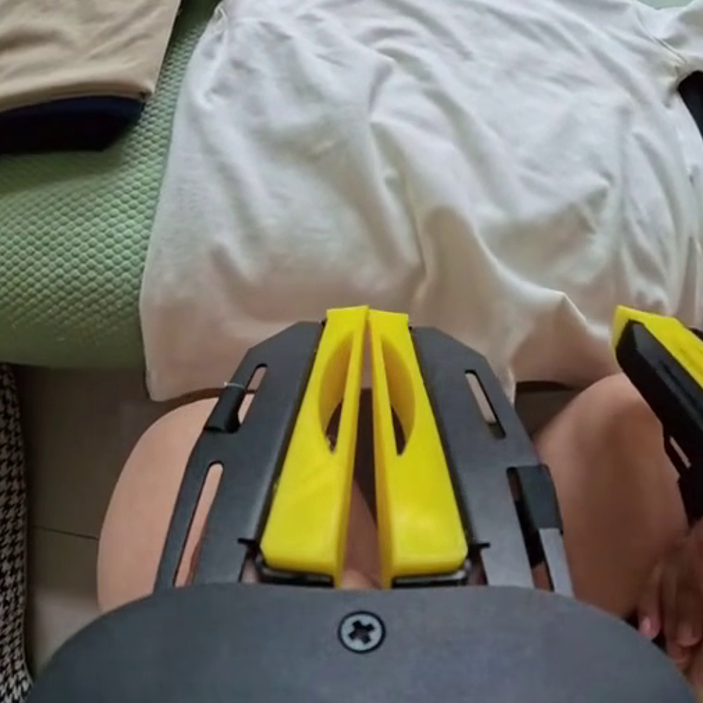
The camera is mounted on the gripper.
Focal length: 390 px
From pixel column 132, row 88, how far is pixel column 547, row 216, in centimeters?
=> Somewhere around 31.7cm.
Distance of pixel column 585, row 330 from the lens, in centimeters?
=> It's roughly 26.5cm from the lens.
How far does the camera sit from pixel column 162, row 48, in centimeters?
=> 22.7cm, roughly.
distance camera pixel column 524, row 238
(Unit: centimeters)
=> It's 24.7cm away.
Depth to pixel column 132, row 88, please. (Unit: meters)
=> 0.220m from the camera.
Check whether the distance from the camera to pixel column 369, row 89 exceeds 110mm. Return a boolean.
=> True
